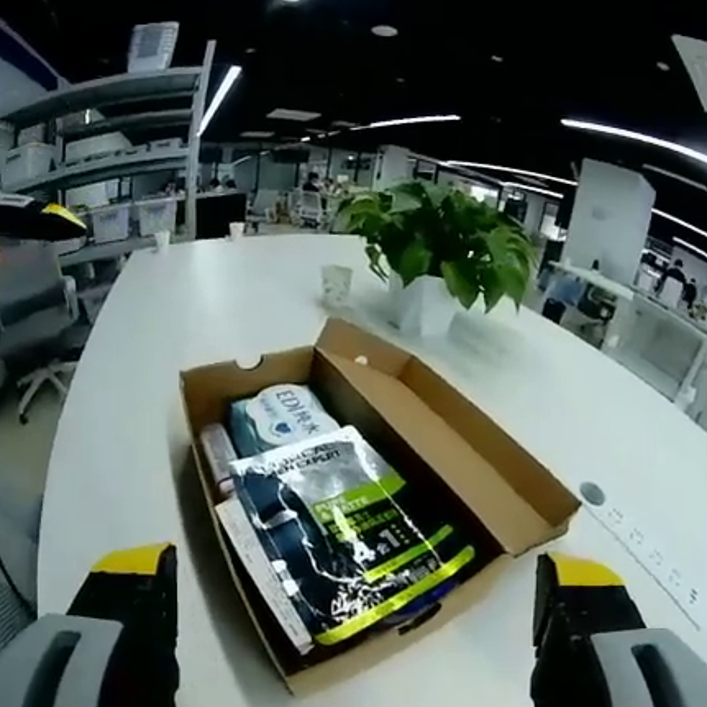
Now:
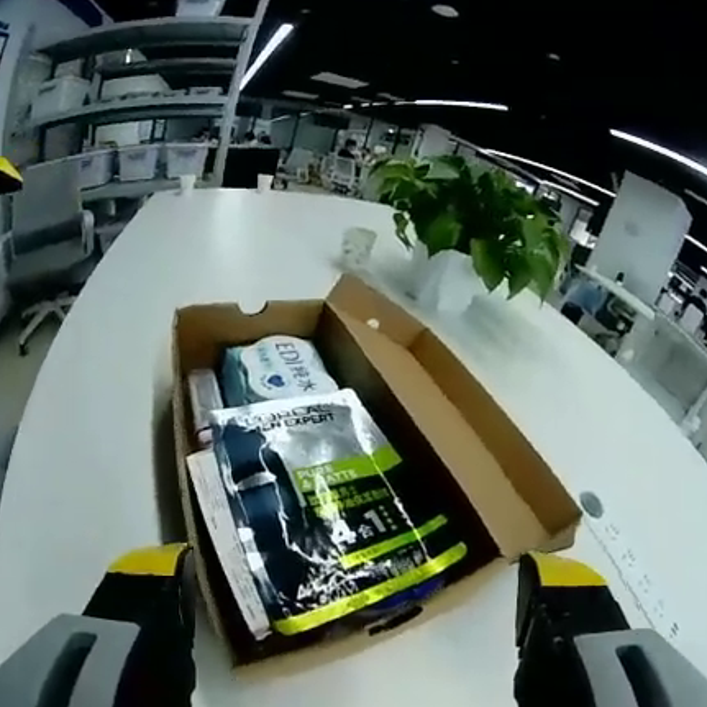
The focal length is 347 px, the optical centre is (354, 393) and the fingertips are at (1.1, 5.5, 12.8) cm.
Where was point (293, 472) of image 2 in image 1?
[311, 507]
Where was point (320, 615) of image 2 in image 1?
[354, 625]
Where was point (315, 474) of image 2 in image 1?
[332, 506]
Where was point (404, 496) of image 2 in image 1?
[412, 513]
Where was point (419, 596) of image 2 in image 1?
[437, 596]
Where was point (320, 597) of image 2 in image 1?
[352, 610]
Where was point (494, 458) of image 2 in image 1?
[491, 466]
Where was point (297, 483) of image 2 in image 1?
[317, 515]
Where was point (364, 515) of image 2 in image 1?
[380, 535]
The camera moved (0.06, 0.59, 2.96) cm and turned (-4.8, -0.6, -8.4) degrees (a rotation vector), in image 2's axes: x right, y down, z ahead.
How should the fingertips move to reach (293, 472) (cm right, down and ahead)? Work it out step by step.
In image 1: (311, 507)
Lens distortion: small
Corrected for the turn = (311, 507) rotated by (4.8, 0.6, 8.4) degrees = (302, 469)
Shift in x = 302 - 293 = 9 px, too small to triangulate
Depth ~ 20.7 cm
Right of the camera ~ -3.8 cm
Down from the camera ~ 4.9 cm
Offset = (right, down, depth) - fingertips = (-3.8, 4.9, 20.7) - (1.1, 5.5, 12.8) = (-4.9, -0.6, 7.9) cm
Between the fingers? no
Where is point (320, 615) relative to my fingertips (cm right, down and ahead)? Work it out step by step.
In image 1: (354, 625)
Lens distortion: too large to triangulate
Depth ~ 14.3 cm
Right of the camera ~ -1.6 cm
Down from the camera ~ 10.8 cm
Offset = (right, down, depth) - fingertips = (-1.6, 10.8, 14.3) - (1.1, 5.5, 12.8) = (-2.7, 5.3, 1.5) cm
Between the fingers? no
